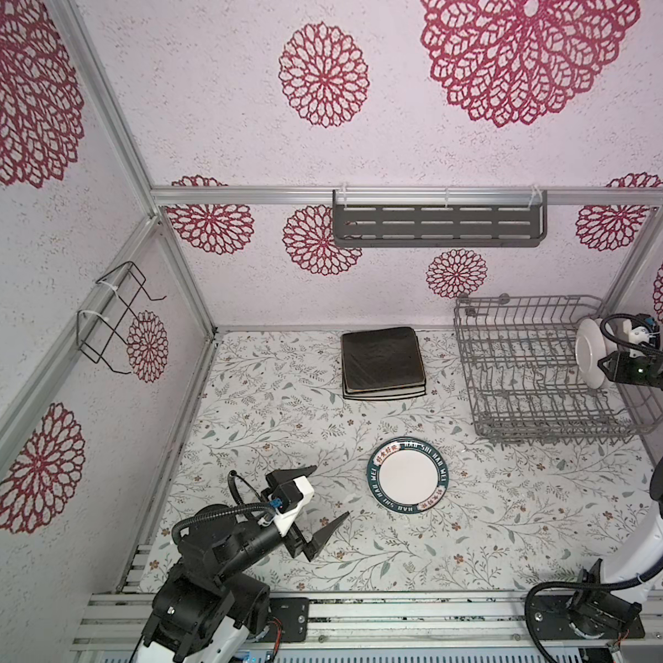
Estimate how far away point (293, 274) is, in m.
1.138
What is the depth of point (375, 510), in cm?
88.8
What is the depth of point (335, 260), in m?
1.104
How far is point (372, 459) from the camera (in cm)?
93.5
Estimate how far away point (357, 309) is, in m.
1.240
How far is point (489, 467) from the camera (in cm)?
95.1
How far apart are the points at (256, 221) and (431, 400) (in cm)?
62.7
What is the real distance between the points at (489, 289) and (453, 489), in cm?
58.4
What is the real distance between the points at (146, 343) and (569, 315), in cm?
116.5
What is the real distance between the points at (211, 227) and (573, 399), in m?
1.017
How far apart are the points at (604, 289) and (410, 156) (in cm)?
67.9
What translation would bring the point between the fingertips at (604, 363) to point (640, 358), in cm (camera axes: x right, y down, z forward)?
1.1, -0.9, -11.7
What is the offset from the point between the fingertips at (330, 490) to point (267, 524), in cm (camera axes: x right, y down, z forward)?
-7.3, 1.4, -10.9
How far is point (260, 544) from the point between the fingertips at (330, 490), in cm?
13.7
